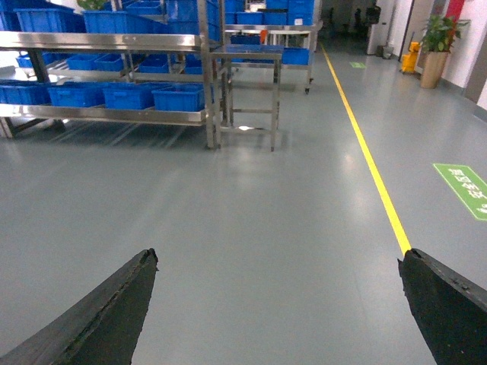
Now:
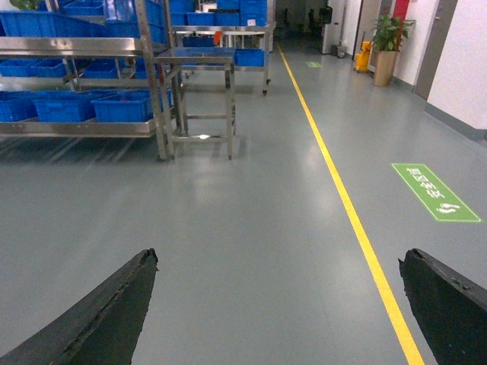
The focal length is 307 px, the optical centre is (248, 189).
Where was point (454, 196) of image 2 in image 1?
out of view
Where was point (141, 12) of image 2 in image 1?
[202, 11]
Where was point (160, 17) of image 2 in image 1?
[215, 16]
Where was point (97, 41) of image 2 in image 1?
[161, 37]
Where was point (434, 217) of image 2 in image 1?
[474, 216]
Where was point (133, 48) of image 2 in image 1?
[193, 44]
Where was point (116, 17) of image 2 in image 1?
[177, 16]
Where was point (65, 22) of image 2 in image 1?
[135, 20]
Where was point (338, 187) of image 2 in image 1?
[377, 182]
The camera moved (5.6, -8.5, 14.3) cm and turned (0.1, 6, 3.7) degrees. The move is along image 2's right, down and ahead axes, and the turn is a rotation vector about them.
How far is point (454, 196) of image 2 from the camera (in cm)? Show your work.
Same point in image 1: out of view, so can't triangulate
Estimated depth ≈ 202.2 cm
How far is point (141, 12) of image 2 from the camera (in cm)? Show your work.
Same point in image 1: (202, 11)
Lens distortion: small
With the camera's turn undone = (202, 11) rotated by (-0.1, -6, -3.7) degrees = (157, 12)
Shift in x = 157 - 141 = 16 px
Pixels from centre = 157 - 248 = -91 px
Depth = (focal length × move right - pixels from centre × move ahead) / shift = (307 × 5.6 - (-91) × 14.3) / 16 = (1719.2 - (-1301.3)) / 16 = 3020.5 / 16 = 188.8 cm
